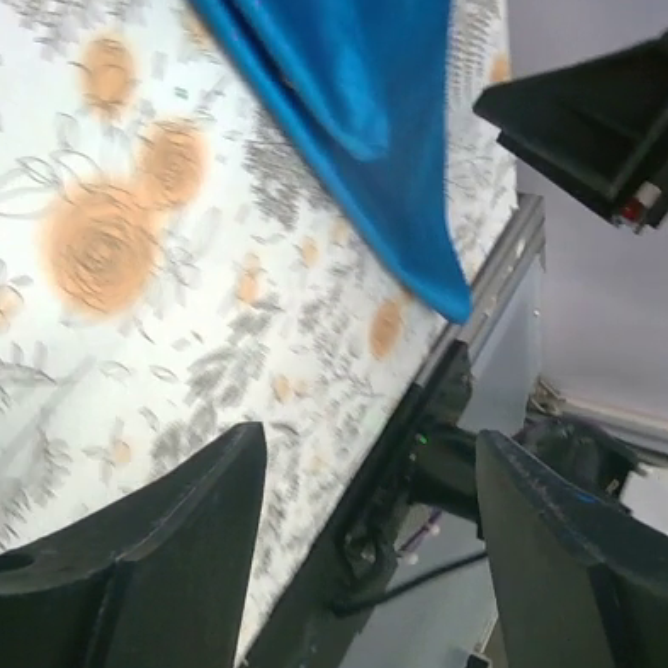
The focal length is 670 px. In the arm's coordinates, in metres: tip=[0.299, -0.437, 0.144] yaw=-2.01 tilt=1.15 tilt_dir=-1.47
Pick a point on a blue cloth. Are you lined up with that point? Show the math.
Blue cloth: at (332, 31)
Where the gripper would land if lowered straight down: (11, 345)
Gap right in the image: about 0.147 m
Gap up in the image: about 0.097 m
Image right, in the arm's axes = (cos(yaw), sin(yaw)) = (cos(-2.01), sin(-2.01)) = (-0.425, -0.905)
Image up, in the arm's axes = (-sin(yaw), cos(yaw)) = (0.905, -0.425)
Move = gap right * image right + gap up * image up = 0.147 * (-0.425, -0.905) + 0.097 * (0.905, -0.425) = (0.025, -0.174) m
Target = tip + move = (0.299, -0.437) + (0.025, -0.174) = (0.324, -0.611) m
Length of the move = sqrt(0.025^2 + (-0.174)^2) = 0.176 m
Lined up (within 0.02 m)? 0.176 >= 0.02, so no
